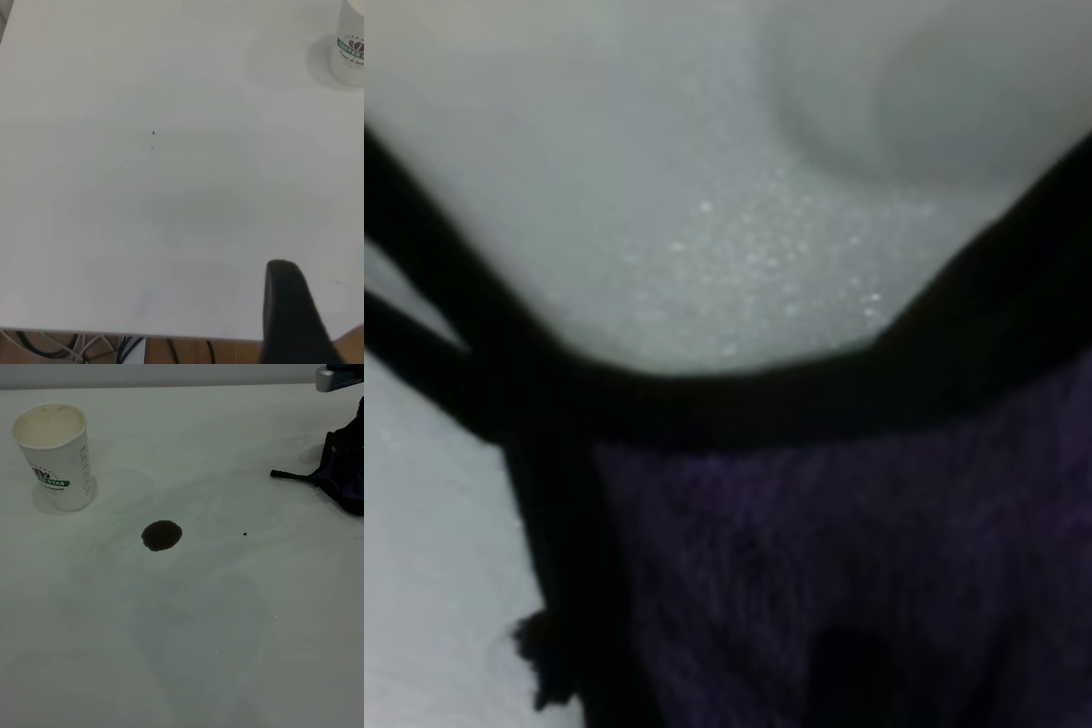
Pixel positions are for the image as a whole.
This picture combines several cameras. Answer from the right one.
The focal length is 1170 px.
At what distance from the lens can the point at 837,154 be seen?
0.128 metres

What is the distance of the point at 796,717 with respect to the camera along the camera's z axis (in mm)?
129

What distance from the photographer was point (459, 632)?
136 millimetres

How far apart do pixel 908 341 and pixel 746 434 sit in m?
0.020

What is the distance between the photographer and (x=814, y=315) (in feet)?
0.427

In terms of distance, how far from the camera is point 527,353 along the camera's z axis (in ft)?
0.428

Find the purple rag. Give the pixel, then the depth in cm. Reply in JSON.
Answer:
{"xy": [996, 592], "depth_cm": 12.5}

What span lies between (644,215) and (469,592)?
4.9 cm

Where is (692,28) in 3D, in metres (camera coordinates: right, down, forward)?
(-0.004, -0.036, 0.127)

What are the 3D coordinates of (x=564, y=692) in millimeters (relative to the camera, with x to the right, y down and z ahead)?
(-19, 38, 133)

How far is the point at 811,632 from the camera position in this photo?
128 mm

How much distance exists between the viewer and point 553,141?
0.423ft

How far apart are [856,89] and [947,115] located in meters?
0.010

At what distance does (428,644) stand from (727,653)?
36 millimetres

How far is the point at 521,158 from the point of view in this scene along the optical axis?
12.9cm
